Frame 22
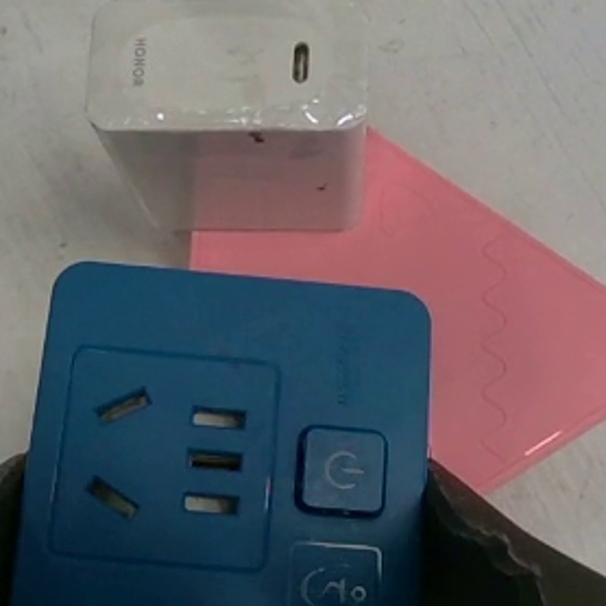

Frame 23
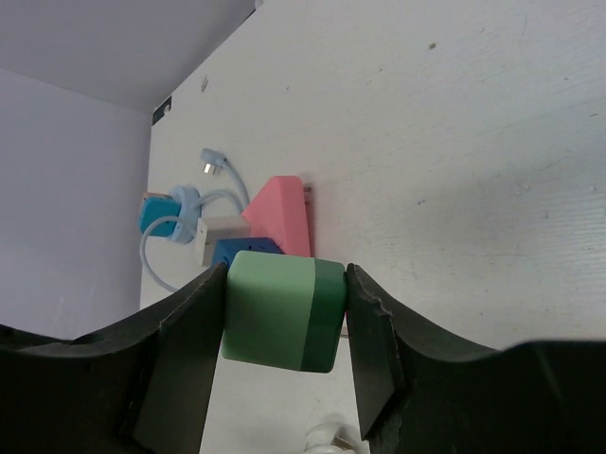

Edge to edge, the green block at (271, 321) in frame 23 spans 4.3cm.
